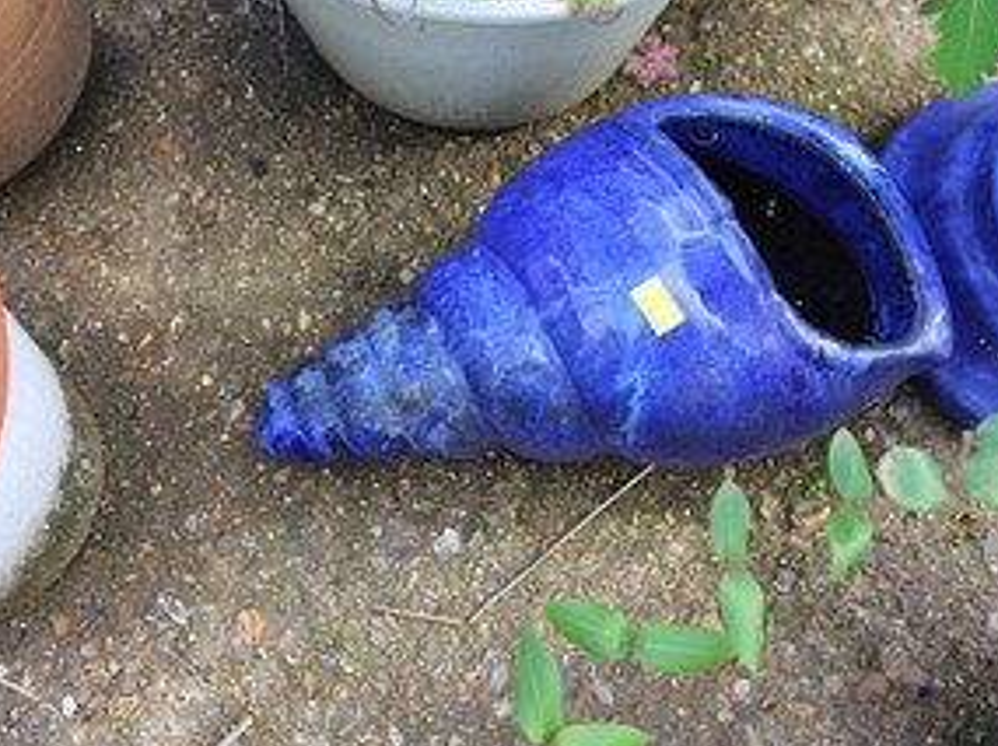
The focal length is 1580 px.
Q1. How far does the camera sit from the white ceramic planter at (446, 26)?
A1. Approximately 884 millimeters.

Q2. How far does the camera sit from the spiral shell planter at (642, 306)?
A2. Approximately 807 millimeters.

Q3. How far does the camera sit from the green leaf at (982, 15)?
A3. Approximately 854 millimeters.

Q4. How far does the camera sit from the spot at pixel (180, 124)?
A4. Approximately 1054 millimeters.

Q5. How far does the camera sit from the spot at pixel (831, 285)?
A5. Approximately 937 millimeters.

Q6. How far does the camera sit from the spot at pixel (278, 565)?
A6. Approximately 937 millimeters.

